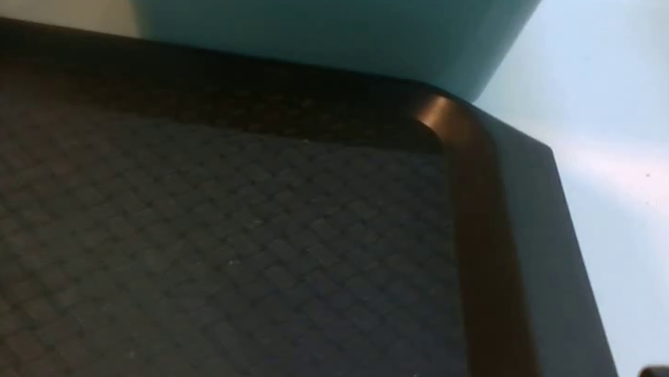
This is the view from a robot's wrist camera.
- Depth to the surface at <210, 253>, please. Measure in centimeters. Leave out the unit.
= 30.2
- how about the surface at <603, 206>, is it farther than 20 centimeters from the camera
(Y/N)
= Y
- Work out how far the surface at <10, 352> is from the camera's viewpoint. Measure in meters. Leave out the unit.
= 0.260
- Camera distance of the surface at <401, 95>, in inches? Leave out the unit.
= 14.9
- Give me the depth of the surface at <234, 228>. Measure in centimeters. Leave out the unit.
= 31.3
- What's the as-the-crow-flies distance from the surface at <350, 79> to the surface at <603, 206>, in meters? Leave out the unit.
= 0.124
